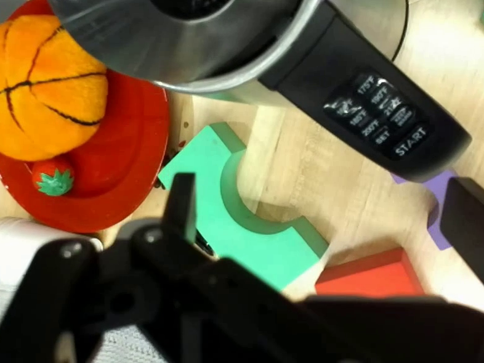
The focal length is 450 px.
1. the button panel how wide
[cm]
2.4
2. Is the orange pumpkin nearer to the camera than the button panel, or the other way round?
button panel
